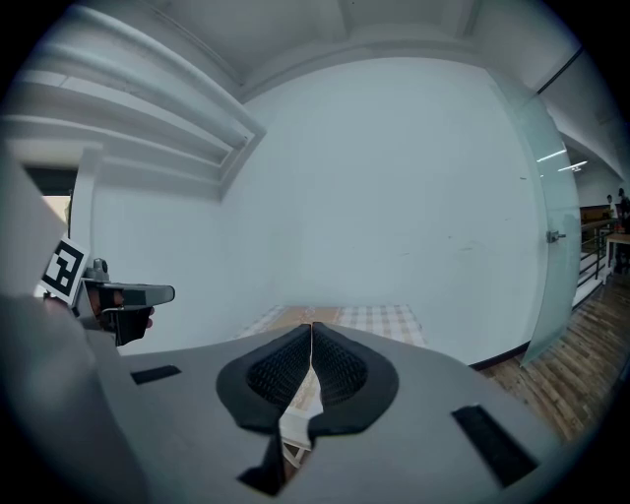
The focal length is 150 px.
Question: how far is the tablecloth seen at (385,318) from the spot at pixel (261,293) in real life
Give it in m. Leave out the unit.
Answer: 0.823

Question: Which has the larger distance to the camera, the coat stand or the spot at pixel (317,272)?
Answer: No coat stand in this image.

